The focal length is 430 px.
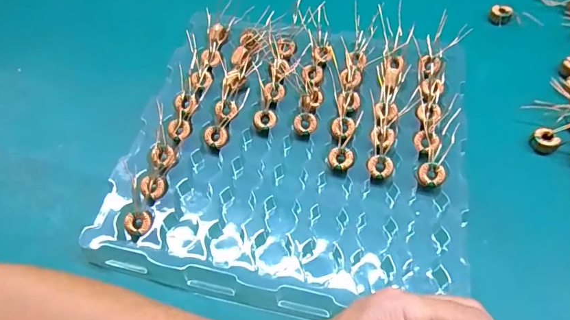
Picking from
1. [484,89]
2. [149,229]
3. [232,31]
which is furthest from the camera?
[232,31]

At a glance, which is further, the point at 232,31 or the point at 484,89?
the point at 232,31

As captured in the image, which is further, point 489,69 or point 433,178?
point 489,69

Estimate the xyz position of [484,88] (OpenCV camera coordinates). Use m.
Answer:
(0.188, -0.067, 0.414)

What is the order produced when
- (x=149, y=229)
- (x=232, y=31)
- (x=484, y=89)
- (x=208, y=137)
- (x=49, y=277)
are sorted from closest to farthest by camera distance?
1. (x=49, y=277)
2. (x=149, y=229)
3. (x=208, y=137)
4. (x=484, y=89)
5. (x=232, y=31)

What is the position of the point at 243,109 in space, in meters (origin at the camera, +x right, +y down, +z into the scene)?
(-0.039, -0.048, 0.396)

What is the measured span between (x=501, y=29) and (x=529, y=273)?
0.869ft

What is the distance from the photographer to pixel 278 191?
0.36 meters

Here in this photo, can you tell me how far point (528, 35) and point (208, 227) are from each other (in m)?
0.39

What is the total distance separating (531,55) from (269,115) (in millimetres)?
273

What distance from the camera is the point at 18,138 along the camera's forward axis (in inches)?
15.70

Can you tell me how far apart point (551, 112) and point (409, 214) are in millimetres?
173

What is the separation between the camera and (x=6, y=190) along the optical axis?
1.201 ft

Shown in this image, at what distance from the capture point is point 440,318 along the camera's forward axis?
0.23 meters

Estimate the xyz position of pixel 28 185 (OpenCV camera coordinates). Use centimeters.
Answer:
(-23.1, 2.3, 37.0)

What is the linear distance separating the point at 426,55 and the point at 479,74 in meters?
0.05

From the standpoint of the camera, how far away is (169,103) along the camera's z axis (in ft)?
1.31

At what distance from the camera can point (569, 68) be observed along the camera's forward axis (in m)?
0.43

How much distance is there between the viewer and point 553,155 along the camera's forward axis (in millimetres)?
381

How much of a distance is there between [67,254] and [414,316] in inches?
10.26

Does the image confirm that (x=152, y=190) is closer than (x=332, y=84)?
Yes

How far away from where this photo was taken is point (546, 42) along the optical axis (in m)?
0.46

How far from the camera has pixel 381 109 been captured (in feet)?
1.29
